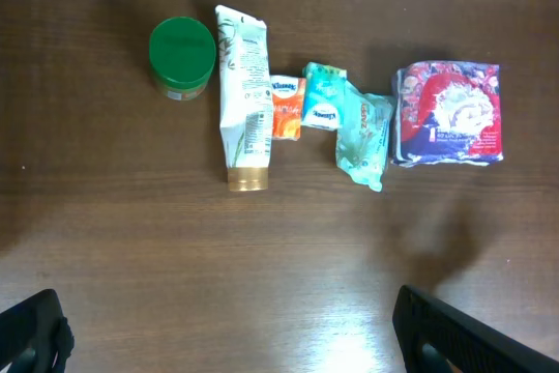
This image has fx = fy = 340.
(1) camera view, up or down, to get the fingers pointed at the round container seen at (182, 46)
Solution: Up.
(2) In the wrist view, how should the gripper be shifted to sit in line with the packet seen at (288, 86)? Report lengths in inches.
Solution: Right by 2.7in, up by 0.1in.
(3) Checking: how far is the round container from my camera right now? Report lengths in inches.
Solution: 12.9in.
(4) Say whether the arm needs to shift left or right to align with the round container.
Solution: Left.
(5) What forward distance along the gripper's pointing direction separates the fingertips from the packet seen at (288, 86)? Report lengths in inches.
Solution: 13.7in.
